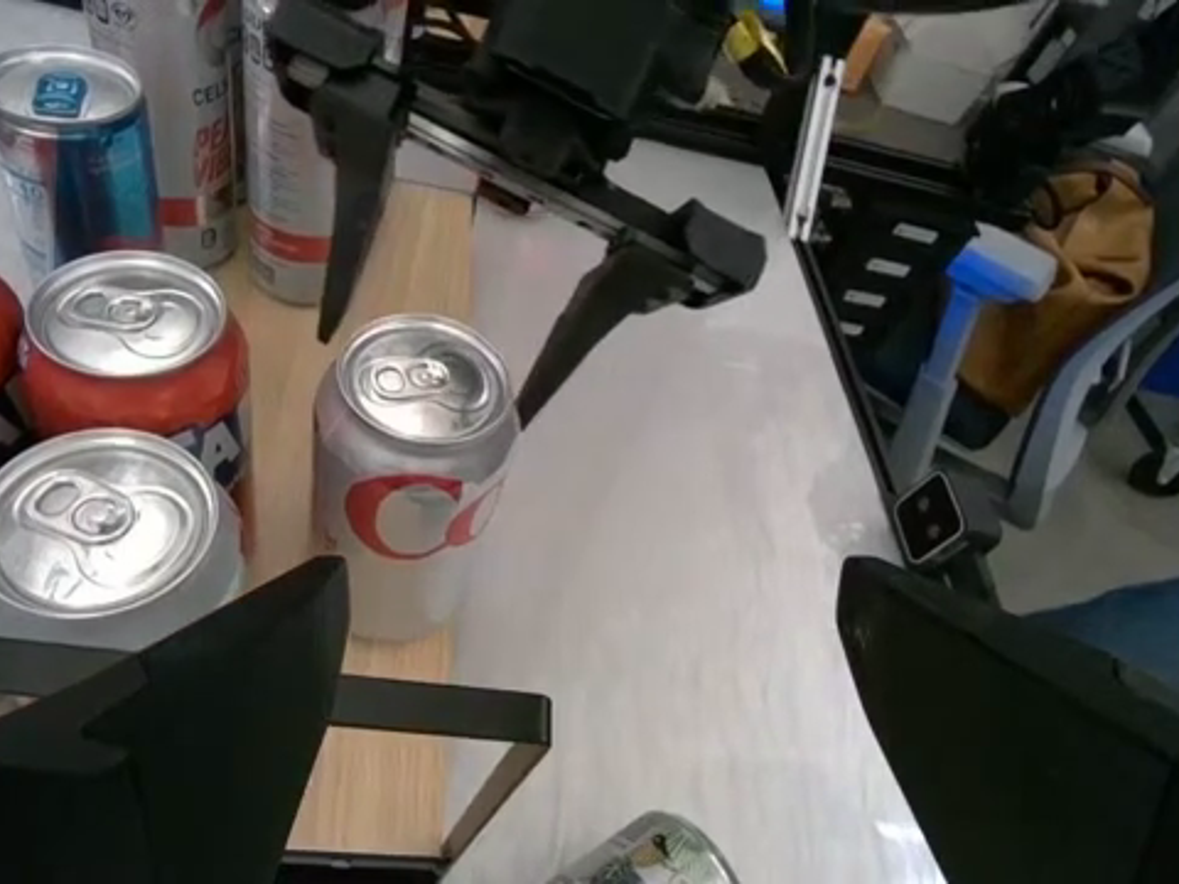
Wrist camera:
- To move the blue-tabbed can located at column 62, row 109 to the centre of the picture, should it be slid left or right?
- Right
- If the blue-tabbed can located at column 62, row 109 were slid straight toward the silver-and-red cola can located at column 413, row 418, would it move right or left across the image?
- Right
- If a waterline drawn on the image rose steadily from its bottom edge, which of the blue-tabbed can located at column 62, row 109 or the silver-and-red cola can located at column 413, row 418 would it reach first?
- The silver-and-red cola can
